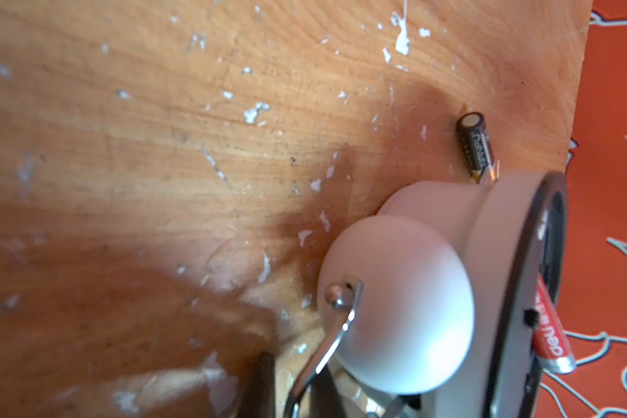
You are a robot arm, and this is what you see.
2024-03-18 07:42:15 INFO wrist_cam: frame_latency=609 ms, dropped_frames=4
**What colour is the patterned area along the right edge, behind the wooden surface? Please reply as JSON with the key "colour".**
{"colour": "red"}

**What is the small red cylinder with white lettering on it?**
A deli battery

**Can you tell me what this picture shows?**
A white object with a rounded dome and a metal rod lies on a worn wooden surface flecked with pale marks, with a dark cylinder and a red cylinder near it and a red patterned area at the right.

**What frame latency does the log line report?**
609 ms

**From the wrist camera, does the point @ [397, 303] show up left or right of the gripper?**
right

